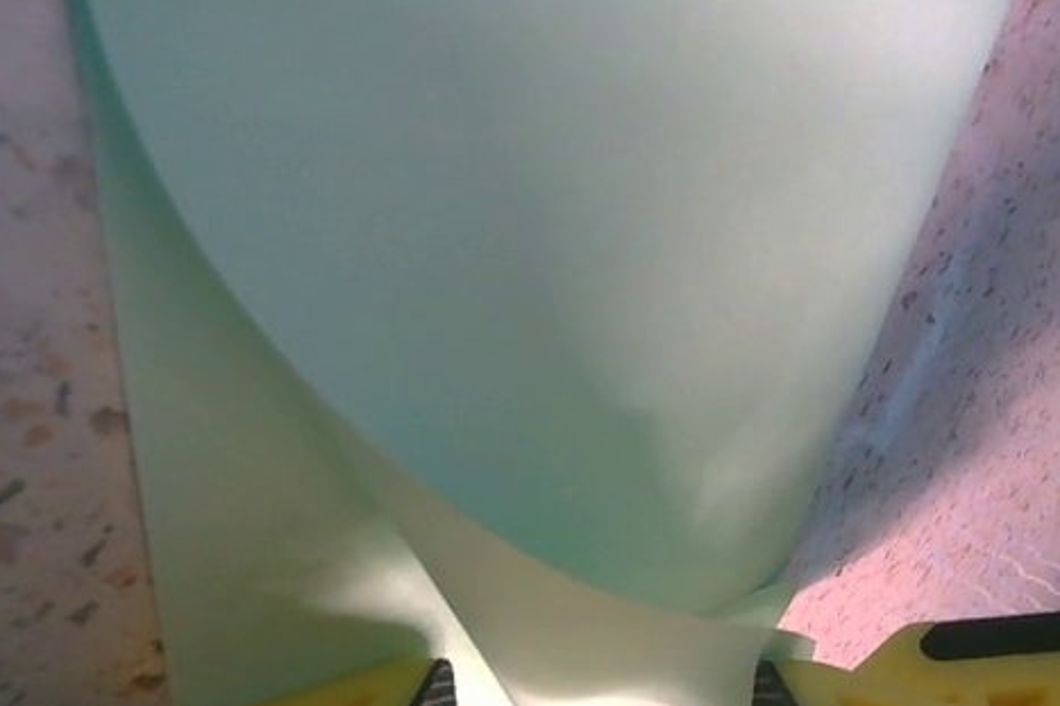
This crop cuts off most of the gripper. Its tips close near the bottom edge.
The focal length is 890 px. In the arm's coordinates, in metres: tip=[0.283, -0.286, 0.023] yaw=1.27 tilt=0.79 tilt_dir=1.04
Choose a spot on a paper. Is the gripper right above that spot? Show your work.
Paper: at (548, 137)
Where the gripper would land: (573, 674)
Error right in the image ≈ 0.007 m, ignoring height (the point only appears left of the landing spot because of the viewpoint)
Error up in the image ≈ 0.056 m
Image right, in the arm's axes = (cos(yaw), sin(yaw)) = (cos(1.27), sin(1.27)) = (0.296, 0.955)
Image up, in the arm's axes = (-sin(yaw), cos(yaw)) = (-0.955, 0.296)
Move = error right × image right + error up × image up = 0.007 × (0.296, 0.955) + 0.056 × (-0.955, 0.296) = (-0.051, 0.023) m
New position = tip + move = (0.283, -0.286) + (-0.051, 0.023) = (0.232, -0.263) m
Distance to move = √((-0.051)² + 0.023²) = 0.056 m
Lined up (within 0.02 m)? 0.056 ≥ 0.02, so no
